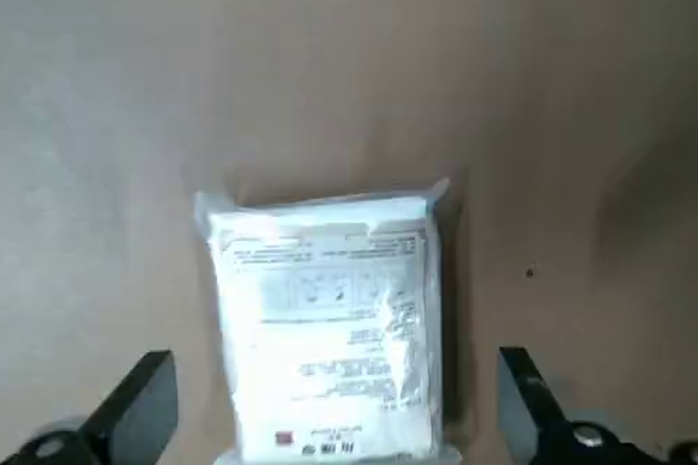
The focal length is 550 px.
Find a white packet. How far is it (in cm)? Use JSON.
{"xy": [330, 286], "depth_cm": 17.7}
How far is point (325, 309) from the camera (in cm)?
17.9
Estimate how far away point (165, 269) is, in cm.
20.2
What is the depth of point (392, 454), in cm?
19.0
